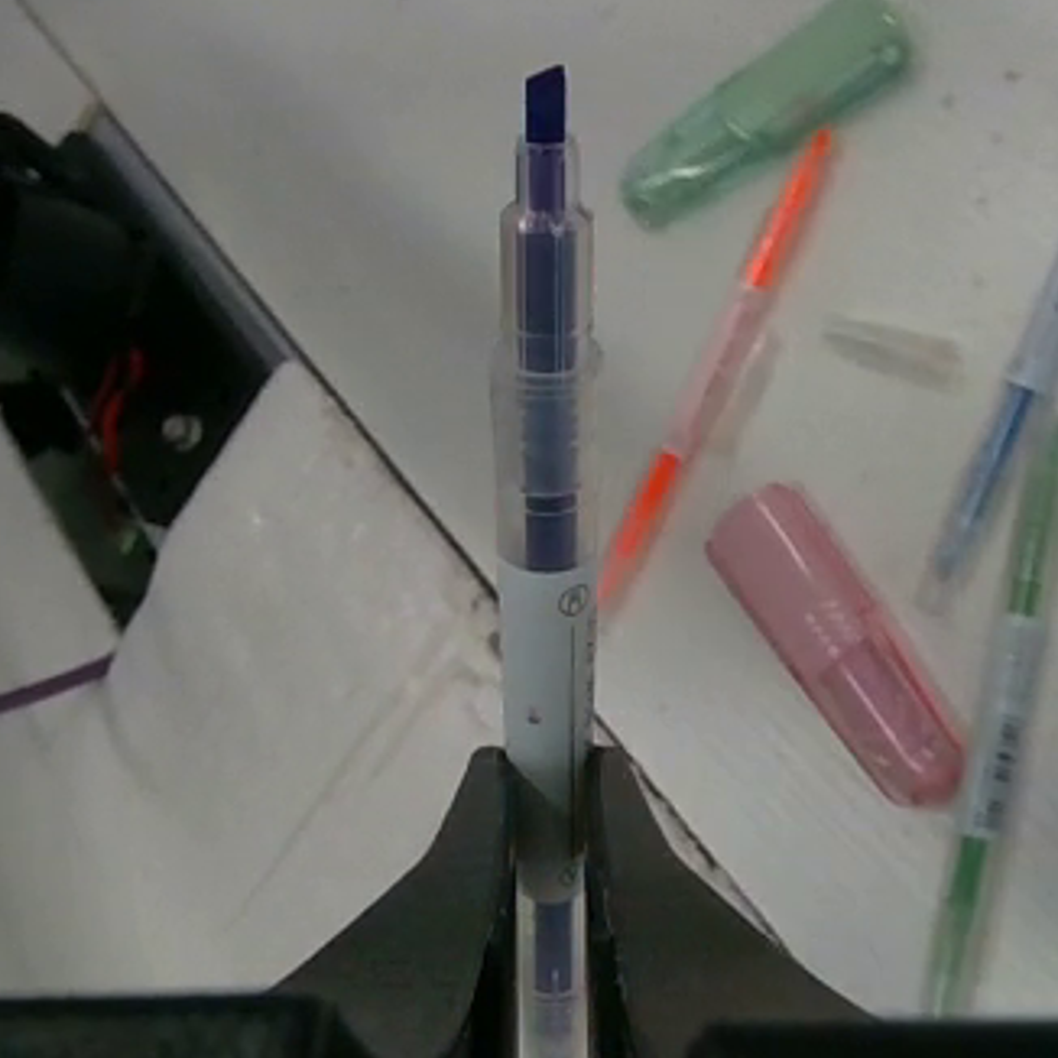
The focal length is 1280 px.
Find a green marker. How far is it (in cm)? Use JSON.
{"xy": [774, 102], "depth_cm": 33.2}
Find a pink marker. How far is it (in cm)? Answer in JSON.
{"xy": [838, 637], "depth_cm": 29.2}
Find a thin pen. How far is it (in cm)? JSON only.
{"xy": [543, 410], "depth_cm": 11.5}
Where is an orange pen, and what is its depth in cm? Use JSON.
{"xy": [725, 361], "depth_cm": 33.3}
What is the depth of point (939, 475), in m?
0.30
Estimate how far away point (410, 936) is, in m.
0.09
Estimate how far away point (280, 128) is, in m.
0.47
